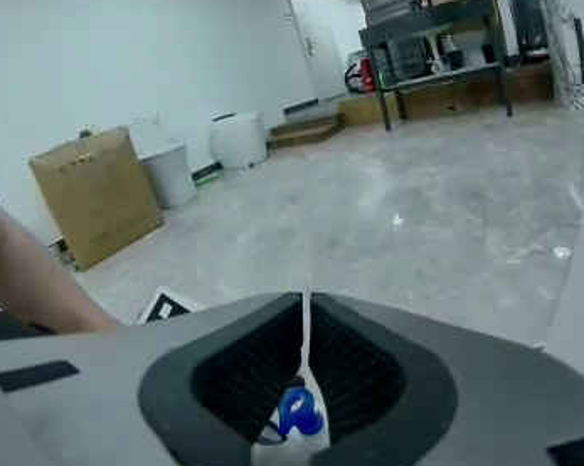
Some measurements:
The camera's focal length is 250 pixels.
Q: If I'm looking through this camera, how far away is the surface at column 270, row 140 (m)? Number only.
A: 2.821
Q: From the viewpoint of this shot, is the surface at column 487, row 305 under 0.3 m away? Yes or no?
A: no
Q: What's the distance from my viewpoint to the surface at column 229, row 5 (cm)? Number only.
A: 235.8
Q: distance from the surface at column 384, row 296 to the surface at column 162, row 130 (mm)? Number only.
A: 2263
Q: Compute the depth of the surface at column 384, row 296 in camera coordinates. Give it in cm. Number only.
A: 57.4
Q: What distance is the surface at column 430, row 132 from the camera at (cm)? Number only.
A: 154.8
